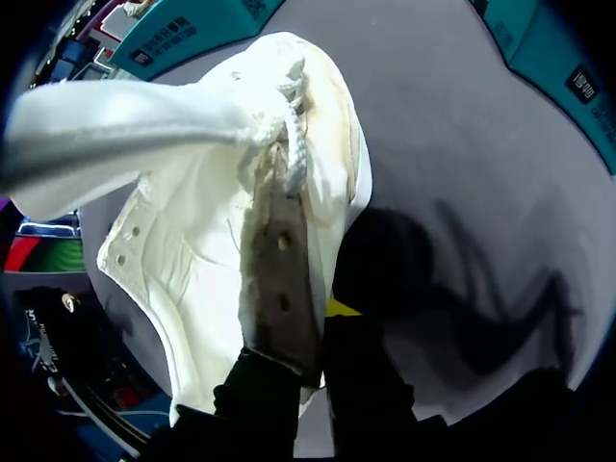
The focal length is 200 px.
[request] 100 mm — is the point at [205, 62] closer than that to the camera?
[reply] No
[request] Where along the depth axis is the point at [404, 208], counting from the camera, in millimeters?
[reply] 129
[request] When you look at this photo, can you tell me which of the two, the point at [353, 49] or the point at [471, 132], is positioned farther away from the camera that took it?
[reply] point at [353, 49]
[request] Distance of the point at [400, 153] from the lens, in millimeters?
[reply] 131
